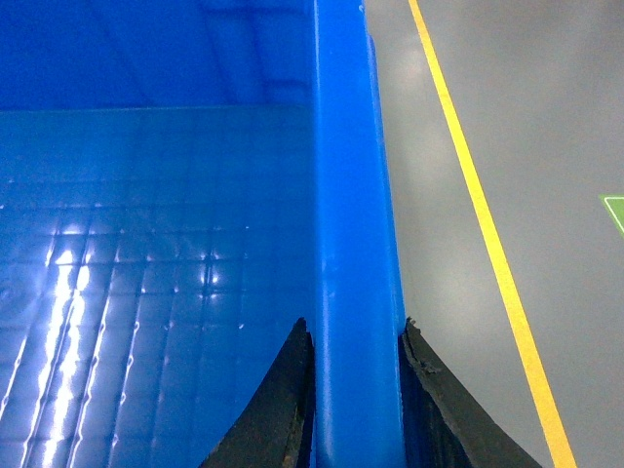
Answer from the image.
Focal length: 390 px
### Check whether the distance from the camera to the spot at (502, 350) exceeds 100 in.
no

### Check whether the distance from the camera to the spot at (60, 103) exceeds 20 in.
no

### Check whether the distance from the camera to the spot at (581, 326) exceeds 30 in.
yes

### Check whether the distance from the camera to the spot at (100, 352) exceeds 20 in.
no

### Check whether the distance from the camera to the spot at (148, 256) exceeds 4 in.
yes

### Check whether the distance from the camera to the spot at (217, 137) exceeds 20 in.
no

